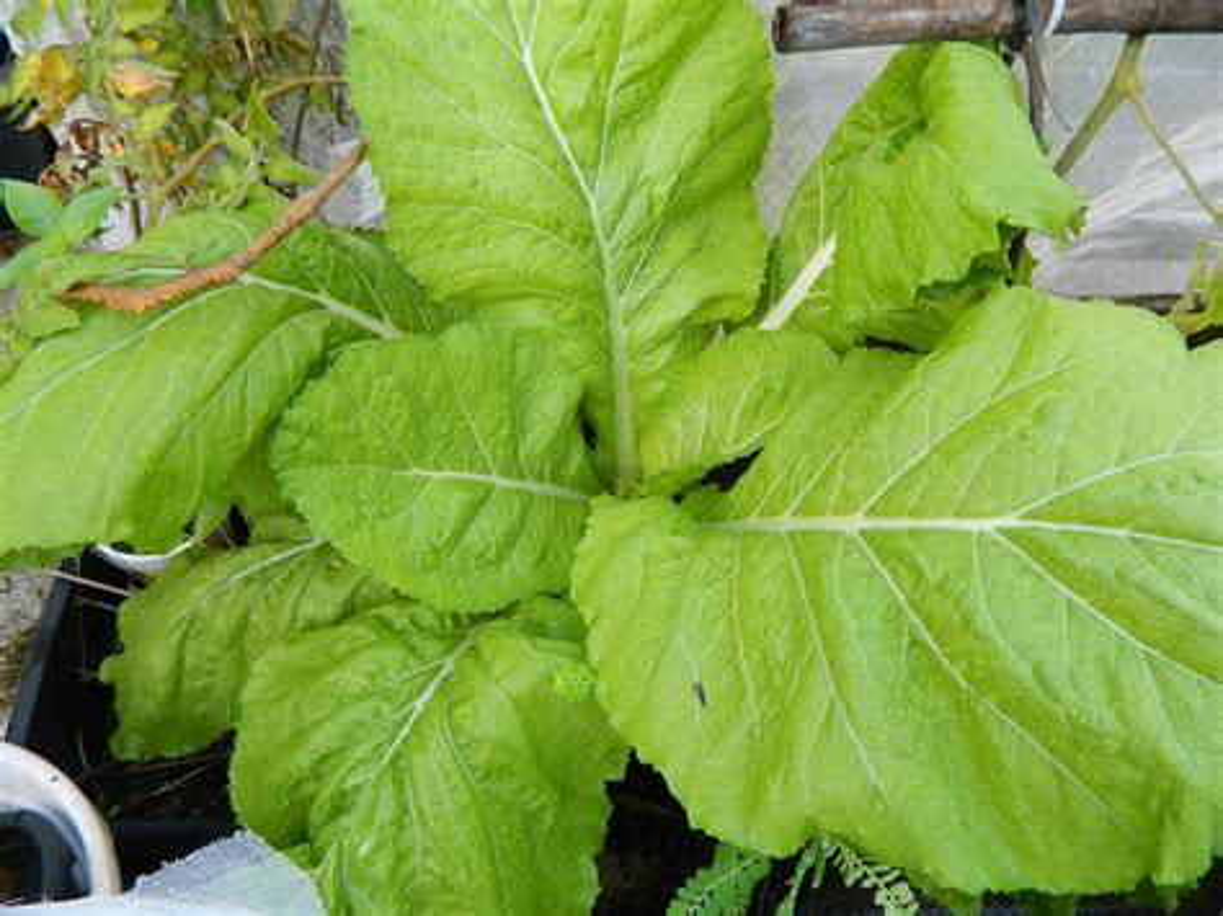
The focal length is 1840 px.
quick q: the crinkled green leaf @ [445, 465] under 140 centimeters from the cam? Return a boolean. true
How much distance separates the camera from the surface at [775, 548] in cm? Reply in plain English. The depth is 102.3 centimeters.
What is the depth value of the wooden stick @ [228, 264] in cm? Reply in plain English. Roughly 102.4 centimeters from the viewpoint.
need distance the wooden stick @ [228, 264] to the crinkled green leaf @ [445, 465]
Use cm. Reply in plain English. Around 17.9 centimeters, point to point.
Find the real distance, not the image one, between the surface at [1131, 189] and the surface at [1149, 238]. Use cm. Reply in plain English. Estimated: 4.2 centimeters.
